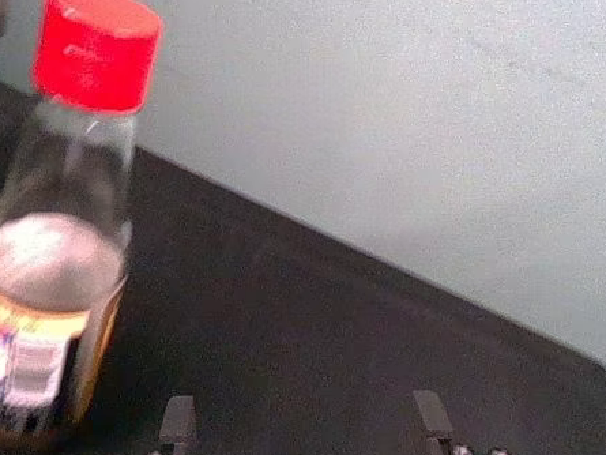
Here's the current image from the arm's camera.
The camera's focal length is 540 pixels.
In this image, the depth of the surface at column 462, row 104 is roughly 63.8 centimeters.
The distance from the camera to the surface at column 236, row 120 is 71.4 centimeters.
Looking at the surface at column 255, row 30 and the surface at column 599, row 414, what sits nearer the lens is the surface at column 599, row 414.
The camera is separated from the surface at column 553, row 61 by 59.2 centimeters.
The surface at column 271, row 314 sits 33.1 centimeters from the camera.
